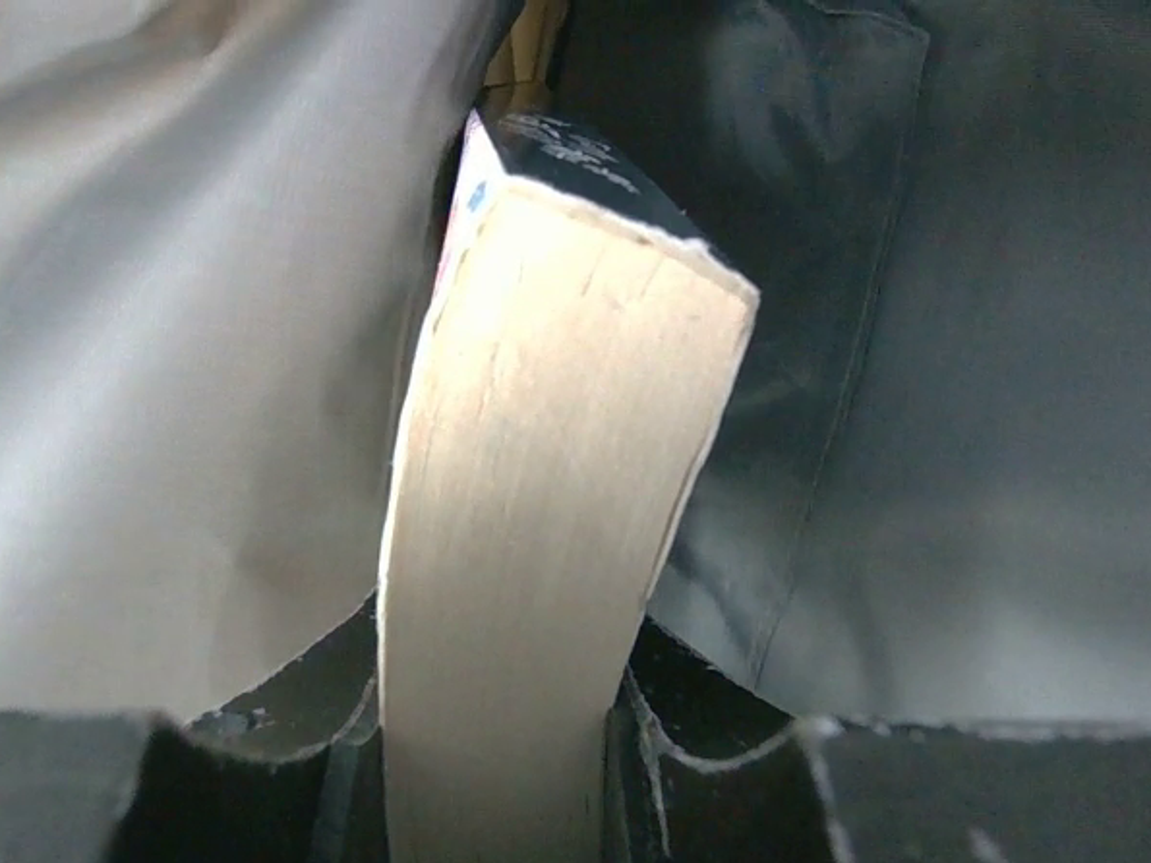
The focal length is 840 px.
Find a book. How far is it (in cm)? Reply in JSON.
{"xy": [592, 310], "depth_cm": 6.9}
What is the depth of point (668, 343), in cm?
7.0
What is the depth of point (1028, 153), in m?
0.194
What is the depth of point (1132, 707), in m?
0.177
